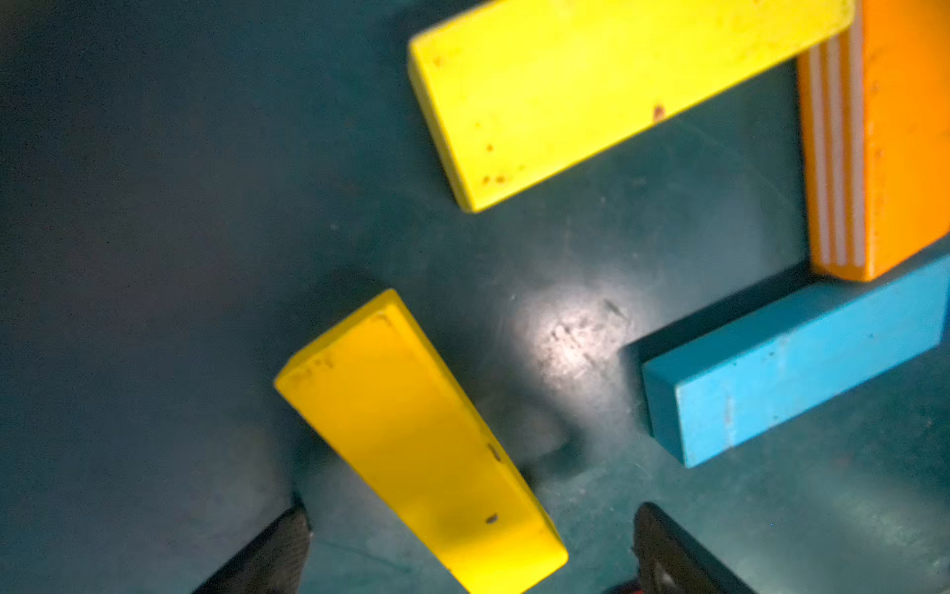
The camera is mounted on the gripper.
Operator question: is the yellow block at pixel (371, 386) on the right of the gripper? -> no
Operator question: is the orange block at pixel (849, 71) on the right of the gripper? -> yes
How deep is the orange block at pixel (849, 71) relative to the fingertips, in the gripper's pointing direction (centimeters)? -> Roughly 2.7 centimeters ahead of the tips.
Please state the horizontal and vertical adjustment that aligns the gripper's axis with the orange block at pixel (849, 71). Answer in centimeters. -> The gripper should go 8.4 centimeters to the right and 10.0 centimeters up.
